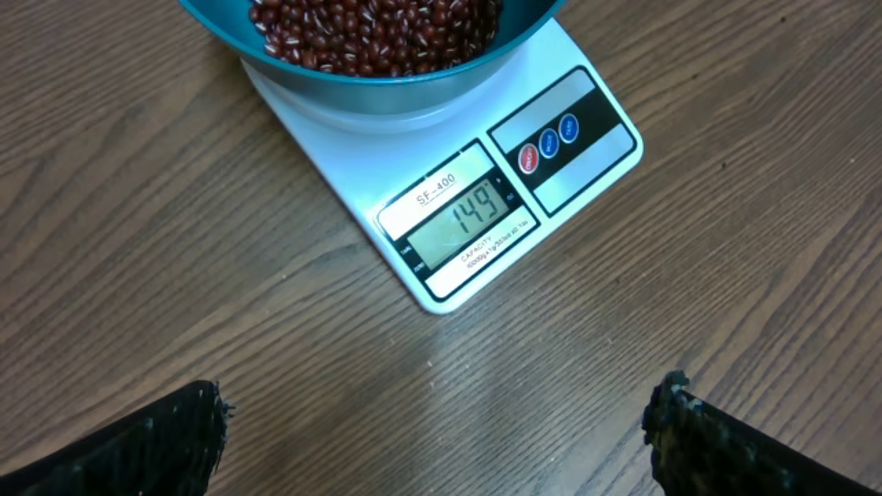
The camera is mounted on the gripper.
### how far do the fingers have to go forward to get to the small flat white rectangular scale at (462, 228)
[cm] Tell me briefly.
13.7 cm.

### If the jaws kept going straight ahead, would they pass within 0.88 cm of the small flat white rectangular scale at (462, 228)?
no

